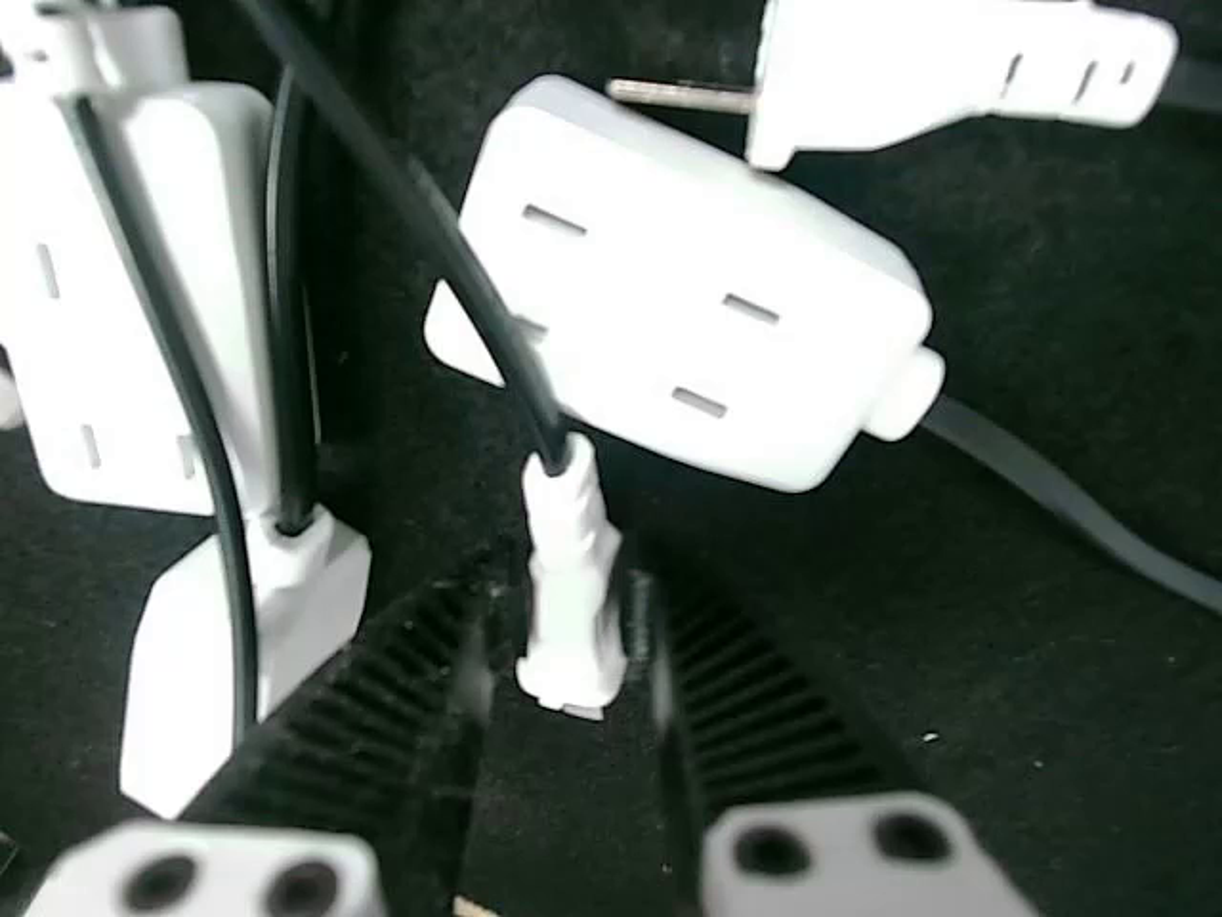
Teleop here, how wide is the white outlet socket block so I can set the jaws in millimeters? Return JSON.
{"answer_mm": 34}
From the image, estimate how long the white outlet socket block really is. In millimeters, please. Return JSON.
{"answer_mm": 61}
As seen in the photo, which lies farther from the camera: the white outlet socket block or the black counter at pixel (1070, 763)? Return JSON.
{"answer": "black counter"}
